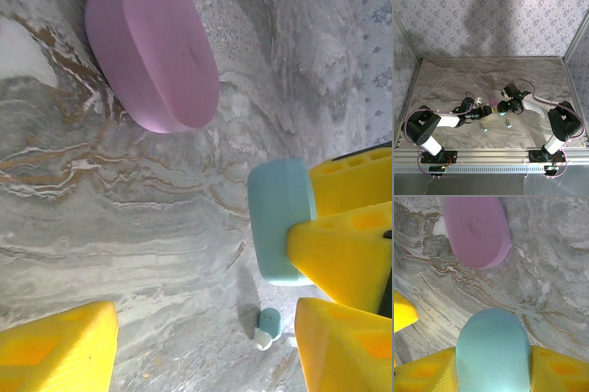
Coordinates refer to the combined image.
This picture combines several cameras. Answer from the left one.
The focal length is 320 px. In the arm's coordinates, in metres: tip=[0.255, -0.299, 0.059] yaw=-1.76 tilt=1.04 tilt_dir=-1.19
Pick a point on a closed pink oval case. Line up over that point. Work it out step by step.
Closed pink oval case: at (155, 61)
Going straight down, the gripper lands at: (107, 293)
Offset right in the picture ≈ -0.004 m
Offset up in the picture ≈ 0.079 m
Picture right, in the arm's axes = (cos(yaw), sin(yaw)) = (cos(-1.76), sin(-1.76)) = (-0.188, -0.982)
Picture up, in the arm's axes = (-sin(yaw), cos(yaw)) = (0.982, -0.188)
Move = offset right × picture right + offset up × picture up = -0.004 × (-0.188, -0.982) + 0.079 × (0.982, -0.188) = (0.078, -0.011) m
Target = tip + move = (0.255, -0.299) + (0.078, -0.011) = (0.333, -0.310) m
Distance to move = √(0.078² + (-0.011)²) = 0.079 m
Lined up already (within 0.02 m)? 0.079 ≥ 0.02, so no
